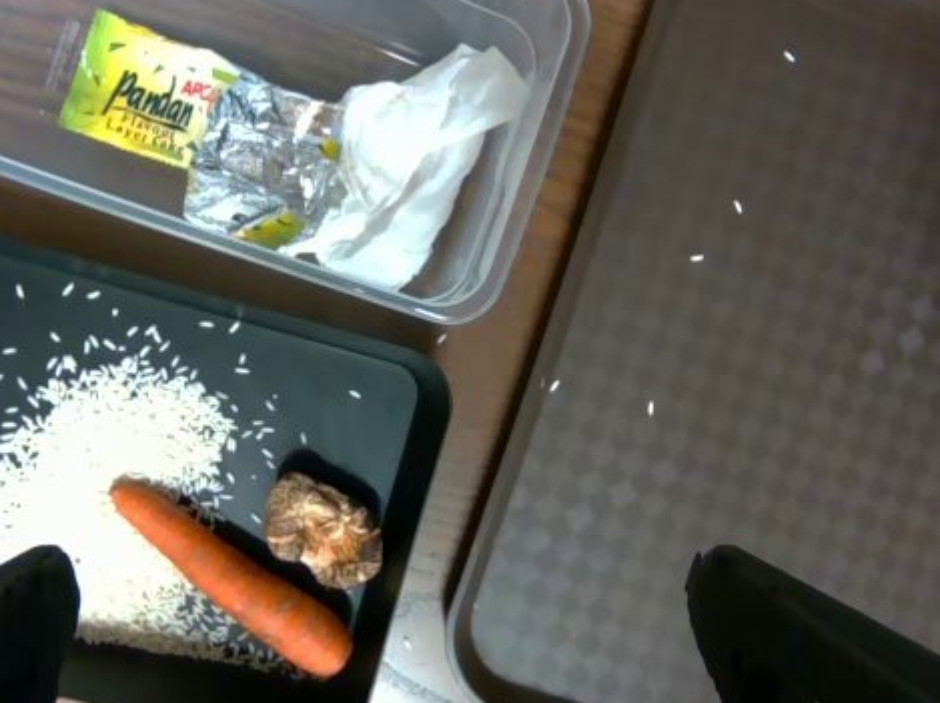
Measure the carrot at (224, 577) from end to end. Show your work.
Physical size ≈ 13.2 cm
Opposite edges: (115, 502), (346, 661)
Apparent size = √((346 - 115)² + (661 - 502)²) = 280 px
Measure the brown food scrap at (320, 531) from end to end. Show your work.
Physical size ≈ 6.2 cm
Opposite edges: (268, 499), (379, 568)
Apparent size = √((379 - 268)² + (568 - 499)²) = 131 px
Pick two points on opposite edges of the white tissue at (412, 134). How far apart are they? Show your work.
Physical size ≈ 11.4 cm
Opposite edges: (329, 268), (467, 47)
Apparent size = √((467 - 329)² + (268 - 47)²) = 261 px
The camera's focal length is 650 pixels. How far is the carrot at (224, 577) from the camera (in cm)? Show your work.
Depth = focal length × physical size / apparent size = 650 × 13.2 / 280 = 30.6 cm
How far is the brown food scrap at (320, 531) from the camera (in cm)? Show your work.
Depth = focal length × physical size / apparent size = 650 × 6.2 / 131 = 30.8 cm
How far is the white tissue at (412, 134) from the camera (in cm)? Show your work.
Depth = focal length × physical size / apparent size = 650 × 11.4 / 261 = 28.4 cm
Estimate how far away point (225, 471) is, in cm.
32.0
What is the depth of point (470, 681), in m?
0.331
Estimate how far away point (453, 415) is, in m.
0.328
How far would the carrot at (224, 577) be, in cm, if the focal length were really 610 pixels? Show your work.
Depth = focal length × physical size / apparent size = 610 × 13.2 / 280 = 28.8 cm
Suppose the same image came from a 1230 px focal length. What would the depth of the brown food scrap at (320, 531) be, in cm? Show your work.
Depth = focal length × physical size / apparent size = 1230 × 6.2 / 131 = 58.2 cm
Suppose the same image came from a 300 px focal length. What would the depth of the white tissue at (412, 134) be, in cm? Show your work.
Depth = focal length × physical size / apparent size = 300 × 11.4 / 261 = 13.1 cm
